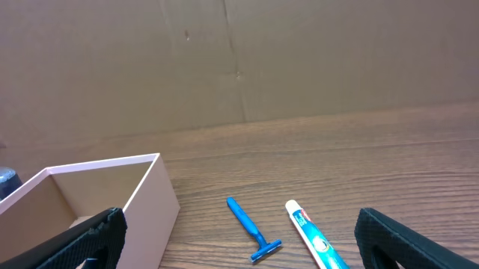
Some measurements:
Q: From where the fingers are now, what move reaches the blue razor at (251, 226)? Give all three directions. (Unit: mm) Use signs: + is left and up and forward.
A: (-16, -163, +159)
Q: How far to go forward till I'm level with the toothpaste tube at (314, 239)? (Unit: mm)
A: 125
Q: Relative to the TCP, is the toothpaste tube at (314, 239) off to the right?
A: Yep.
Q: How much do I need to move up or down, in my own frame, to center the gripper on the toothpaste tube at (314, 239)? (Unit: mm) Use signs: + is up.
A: -148
